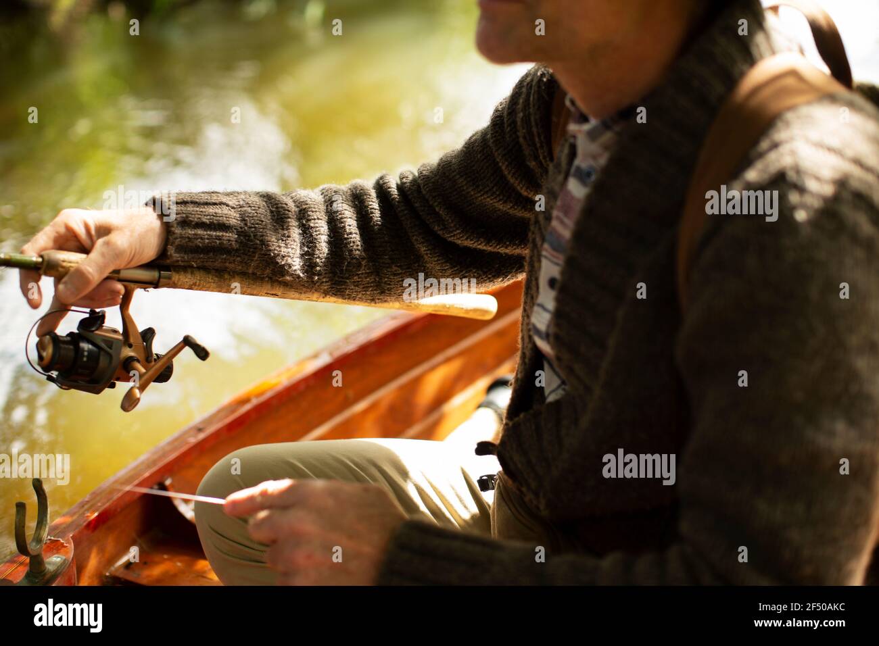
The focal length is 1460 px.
**What's your best estimate of how long the fishing reel @ (108, 355) is?**
Measured along its longest side, the fishing reel @ (108, 355) is about 0.16m.

**what depth is the fishing reel @ (108, 355) at**
By my estimate, the fishing reel @ (108, 355) is 1.29m from the camera.

**is the fishing reel @ (108, 355) thinner than 0.08m across**
no

